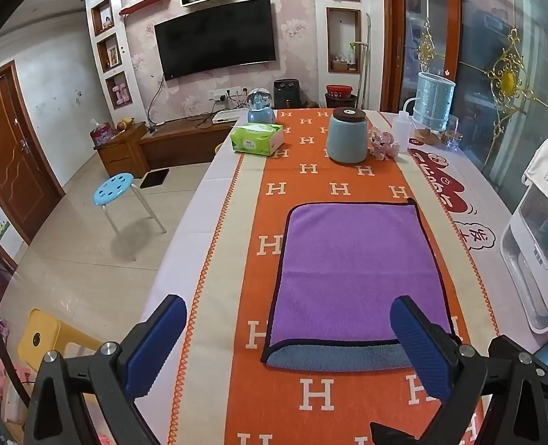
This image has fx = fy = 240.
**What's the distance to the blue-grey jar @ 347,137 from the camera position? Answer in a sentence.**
The blue-grey jar @ 347,137 sits about 57.7 centimeters away.

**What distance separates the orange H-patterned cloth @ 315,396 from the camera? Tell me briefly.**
Somewhere near 25.8 centimeters.

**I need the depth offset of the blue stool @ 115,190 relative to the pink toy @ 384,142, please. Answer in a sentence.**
The gap is 62.9 centimeters.

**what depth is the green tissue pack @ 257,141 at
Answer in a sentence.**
It's 67.9 centimeters away.

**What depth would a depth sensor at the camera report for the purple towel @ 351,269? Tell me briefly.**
Roughly 39.4 centimeters from the viewpoint.

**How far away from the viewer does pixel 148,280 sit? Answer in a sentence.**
Pixel 148,280 sits about 133.8 centimeters away.

